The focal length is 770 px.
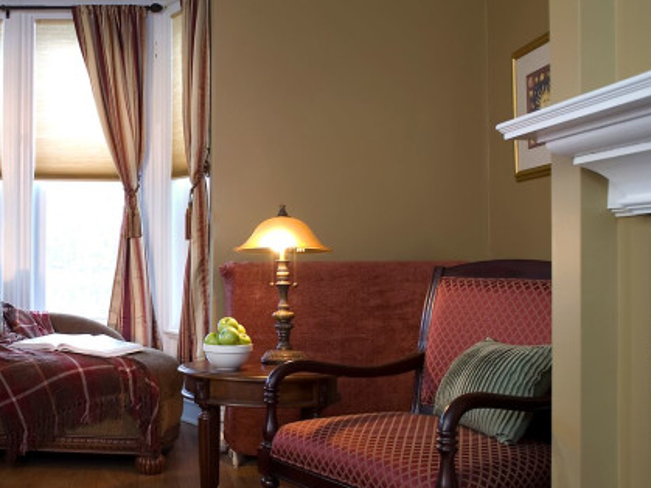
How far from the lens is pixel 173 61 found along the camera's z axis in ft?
15.8

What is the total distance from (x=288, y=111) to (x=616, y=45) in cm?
242

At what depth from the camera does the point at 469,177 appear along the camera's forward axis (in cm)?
418

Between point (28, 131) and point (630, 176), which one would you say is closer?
point (630, 176)

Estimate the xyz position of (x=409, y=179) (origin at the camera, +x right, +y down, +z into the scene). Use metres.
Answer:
(0.43, -0.34, 4.15)

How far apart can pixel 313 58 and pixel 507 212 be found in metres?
1.26

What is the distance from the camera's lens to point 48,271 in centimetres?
482

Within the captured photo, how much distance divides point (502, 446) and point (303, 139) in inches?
90.4

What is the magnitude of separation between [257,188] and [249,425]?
121 cm

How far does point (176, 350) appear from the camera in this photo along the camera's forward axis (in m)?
4.67

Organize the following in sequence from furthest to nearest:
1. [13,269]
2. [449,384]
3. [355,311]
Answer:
[13,269] → [355,311] → [449,384]

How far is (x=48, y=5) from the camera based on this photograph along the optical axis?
15.7ft

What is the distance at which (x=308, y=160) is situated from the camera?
4065mm

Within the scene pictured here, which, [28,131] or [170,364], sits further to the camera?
[28,131]

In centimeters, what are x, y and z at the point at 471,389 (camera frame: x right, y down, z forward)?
(41, 41, 227)

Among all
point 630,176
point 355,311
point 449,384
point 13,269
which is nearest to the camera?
point 630,176

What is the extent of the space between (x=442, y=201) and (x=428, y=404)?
1.67 m

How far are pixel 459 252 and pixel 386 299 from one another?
0.63 meters

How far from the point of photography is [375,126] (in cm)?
413

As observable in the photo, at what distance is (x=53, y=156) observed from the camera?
4.77 m

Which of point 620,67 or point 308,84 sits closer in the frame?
point 620,67

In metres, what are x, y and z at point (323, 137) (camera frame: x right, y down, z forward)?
(-0.02, -0.56, 4.08)

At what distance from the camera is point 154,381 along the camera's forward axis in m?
3.63
